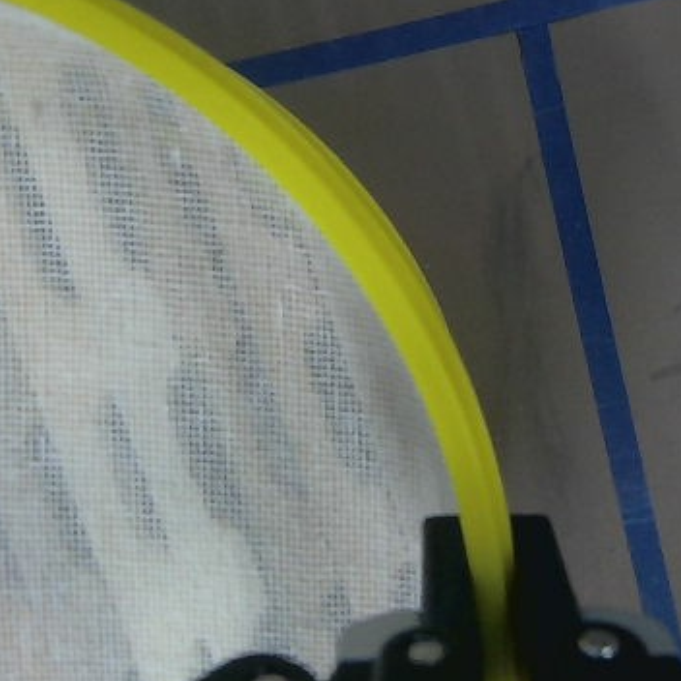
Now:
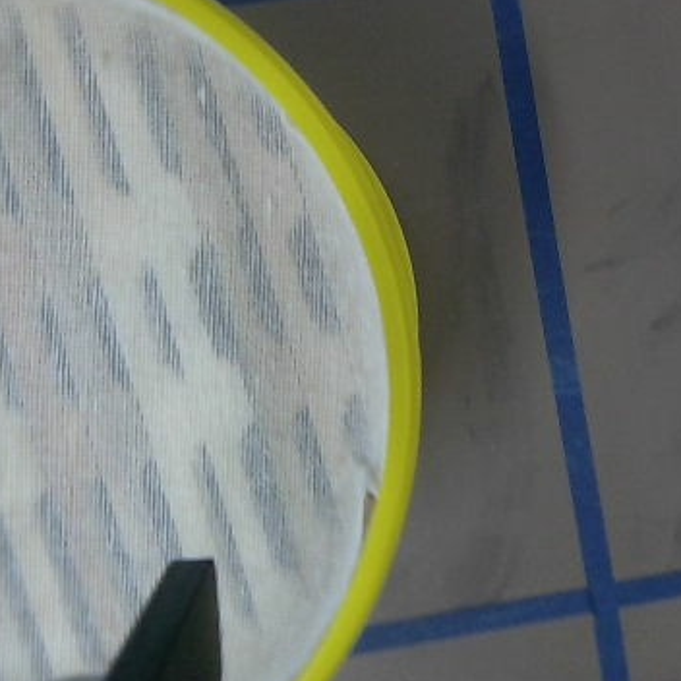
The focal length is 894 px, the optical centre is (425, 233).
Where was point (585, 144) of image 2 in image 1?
[642, 232]
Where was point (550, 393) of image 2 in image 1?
[618, 524]
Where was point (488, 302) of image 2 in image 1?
[540, 422]
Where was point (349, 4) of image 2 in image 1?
[362, 87]
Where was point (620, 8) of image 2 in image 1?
[674, 74]
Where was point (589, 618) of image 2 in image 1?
out of view
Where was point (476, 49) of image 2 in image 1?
[511, 130]
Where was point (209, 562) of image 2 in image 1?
on the gripper
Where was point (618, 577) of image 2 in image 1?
out of view
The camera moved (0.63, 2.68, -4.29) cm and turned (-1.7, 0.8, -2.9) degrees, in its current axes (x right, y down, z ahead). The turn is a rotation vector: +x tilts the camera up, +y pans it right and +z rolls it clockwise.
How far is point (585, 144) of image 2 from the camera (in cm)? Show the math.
In image 1: (642, 232)
Lens distortion: small
With the camera's turn undone = (642, 232) rotated by (1.7, -0.8, 2.9) degrees = (629, 216)
Disparity in y = 216 - 144 = 72 px
Pixels from centre = 216 - 233 = -17 px
Depth = (focal length * move down - pixels from centre * move ahead) / disparity = (894 * 2.68 - (-17) * (-4.29)) / 72 = (2395.92 - 72.93) / 72 = 2322.99 / 72 = 32.3 cm
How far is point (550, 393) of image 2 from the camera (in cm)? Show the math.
In image 1: (618, 524)
Lens distortion: small
With the camera's turn undone = (618, 524) rotated by (1.7, -0.8, 2.9) degrees = (589, 503)
Disparity in y = 503 - 393 = 110 px
Pixels from centre = 503 - 233 = 270 px
Depth = (focal length * move down - pixels from centre * move ahead) / disparity = (894 * 2.68 - 270 * (-4.29)) / 110 = (2395.92 - (-1158.3)) / 110 = 3554.22 / 110 = 32.3 cm
